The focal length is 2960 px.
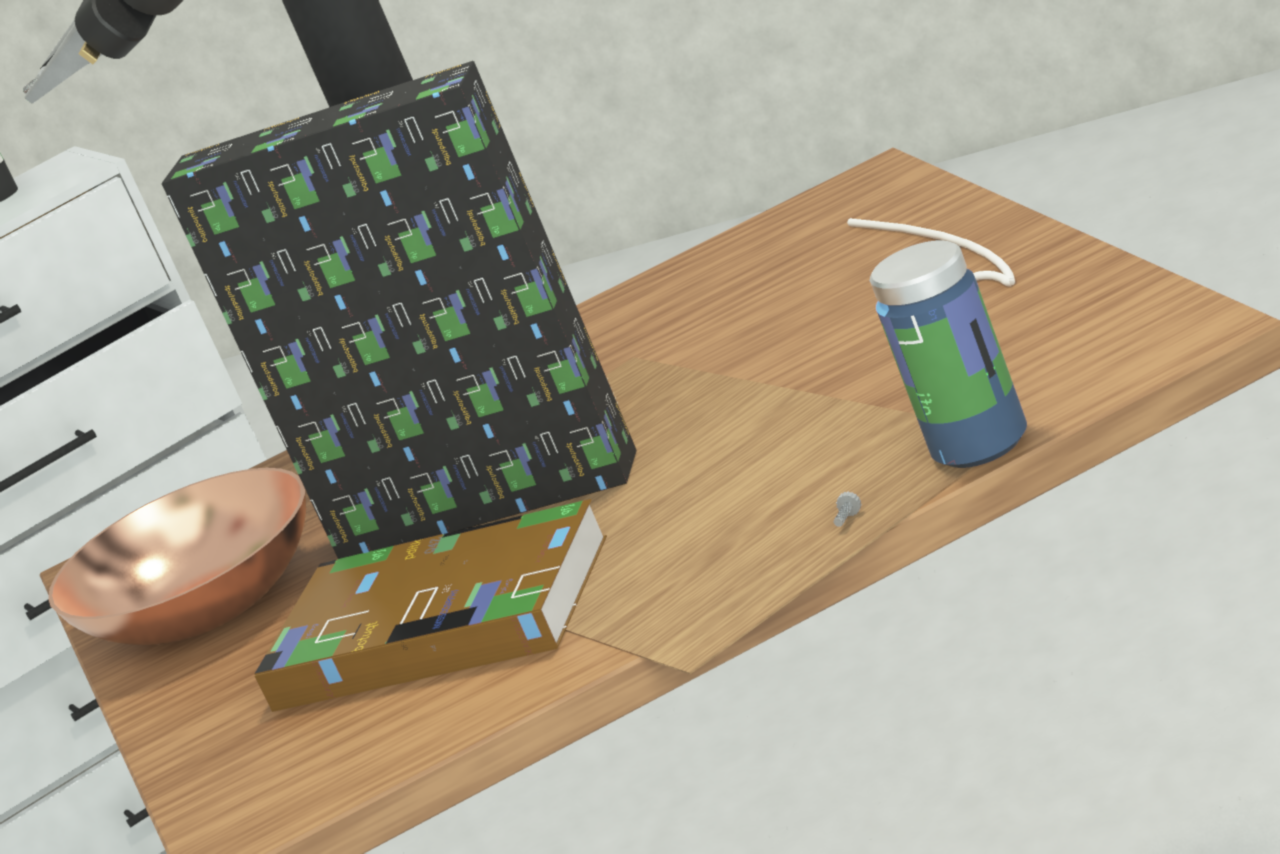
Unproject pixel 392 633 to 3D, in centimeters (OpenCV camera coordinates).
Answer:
(-14.7, 12.3, 176.3)

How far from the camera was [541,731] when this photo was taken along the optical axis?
5.490 feet

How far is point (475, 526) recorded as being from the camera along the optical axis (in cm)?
185.8

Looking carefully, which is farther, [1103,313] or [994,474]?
[1103,313]

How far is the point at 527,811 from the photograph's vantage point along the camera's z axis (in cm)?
340.3

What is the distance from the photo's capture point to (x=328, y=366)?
6.202 feet

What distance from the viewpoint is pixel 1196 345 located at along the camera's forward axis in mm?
1775

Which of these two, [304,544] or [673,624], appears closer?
[673,624]

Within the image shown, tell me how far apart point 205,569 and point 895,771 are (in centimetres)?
132.4

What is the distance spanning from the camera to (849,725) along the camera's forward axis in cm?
330.7

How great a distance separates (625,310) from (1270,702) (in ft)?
3.735

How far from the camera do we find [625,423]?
1.932 metres

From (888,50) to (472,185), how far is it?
297.2 centimetres

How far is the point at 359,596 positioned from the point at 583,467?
0.173 m

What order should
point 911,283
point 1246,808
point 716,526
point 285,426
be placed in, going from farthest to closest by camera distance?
point 1246,808 > point 285,426 > point 716,526 > point 911,283

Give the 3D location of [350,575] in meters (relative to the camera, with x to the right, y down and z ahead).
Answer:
(-0.182, 0.093, 1.862)

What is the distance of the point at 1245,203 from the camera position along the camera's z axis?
4187 mm

